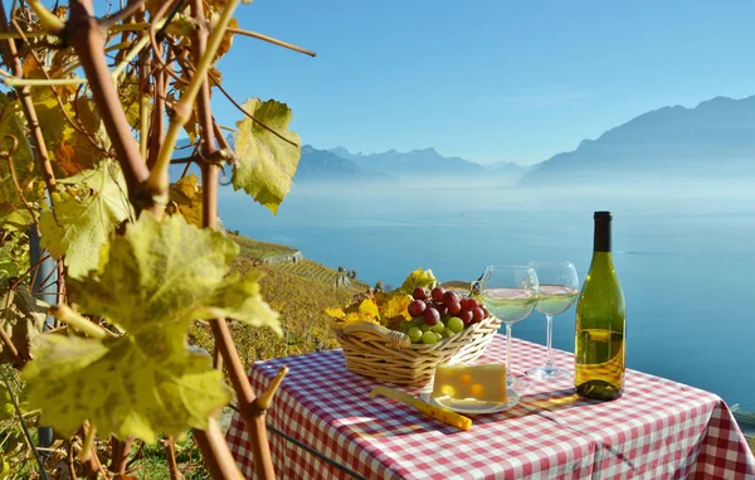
> Any idea how wide the wine bottle at <599, 323> is (meters)?
It's about 0.08 metres across.
> The white plate at <469, 402> — real length (meters)?
It comes to about 0.15 metres.
> The knife at <424, 407> and the white plate at <469, 402>: distance (meters)?
It's about 0.08 metres.
> Can u tell how long the wine glass at <508, 302> is
Report lengths in meters.
Around 0.20 metres, longest side.
> open gripper how much for the wine glass at <508, 302> (meters)?
I'd estimate 0.09 metres.
> How much does the wine bottle at <599, 323> measure along its longest side (meters)?
I'd say 0.30 metres.
> What's the camera depth reading for the red grape bunch at <439, 315> (meters)?
I'd estimate 1.66 metres.
